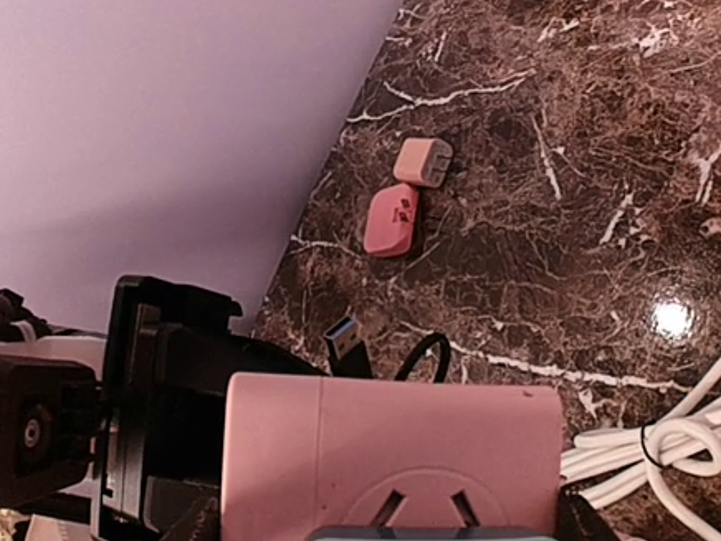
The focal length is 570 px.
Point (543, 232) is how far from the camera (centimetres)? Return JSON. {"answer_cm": 39.4}
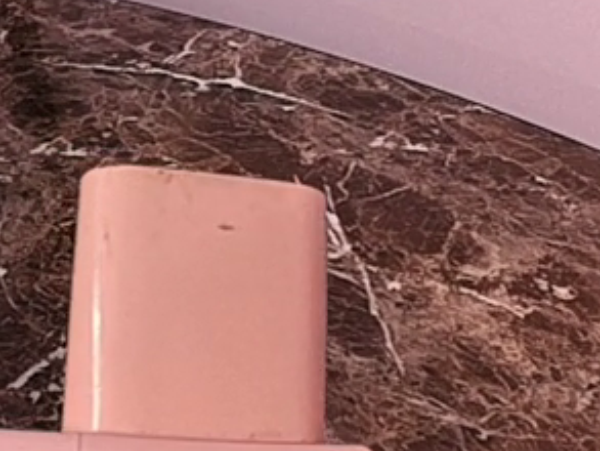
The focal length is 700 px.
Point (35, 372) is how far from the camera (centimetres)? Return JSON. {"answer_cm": 34.9}
